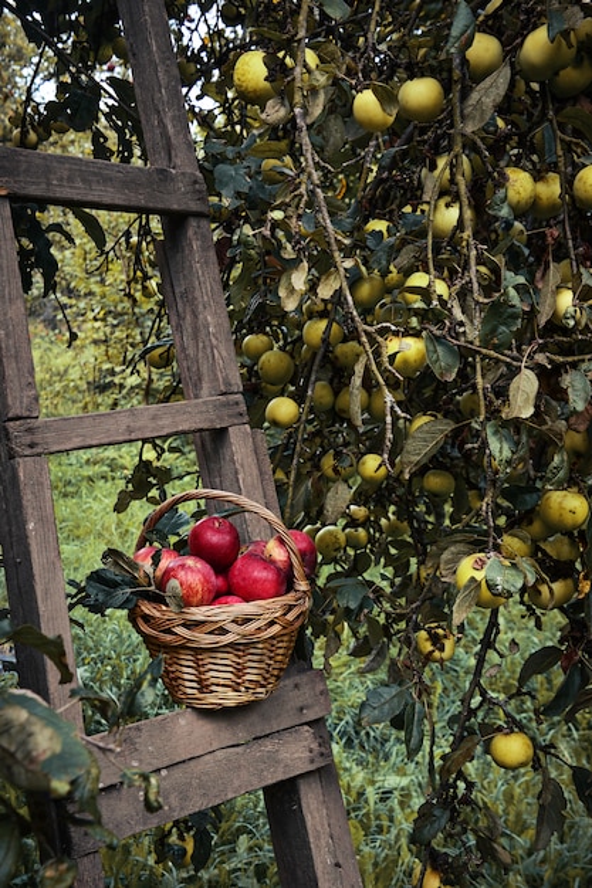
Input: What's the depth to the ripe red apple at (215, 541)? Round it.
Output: 2.0m
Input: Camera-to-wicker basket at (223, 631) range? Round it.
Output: 1.9m
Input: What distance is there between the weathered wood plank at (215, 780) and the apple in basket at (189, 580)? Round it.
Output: 0.3m
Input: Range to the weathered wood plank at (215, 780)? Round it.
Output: 1.9m
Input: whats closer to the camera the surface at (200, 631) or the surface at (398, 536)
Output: the surface at (200, 631)
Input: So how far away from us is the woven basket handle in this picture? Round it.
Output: 2.0m
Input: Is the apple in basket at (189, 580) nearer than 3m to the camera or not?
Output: yes
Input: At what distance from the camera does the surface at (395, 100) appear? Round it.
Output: 2.1m
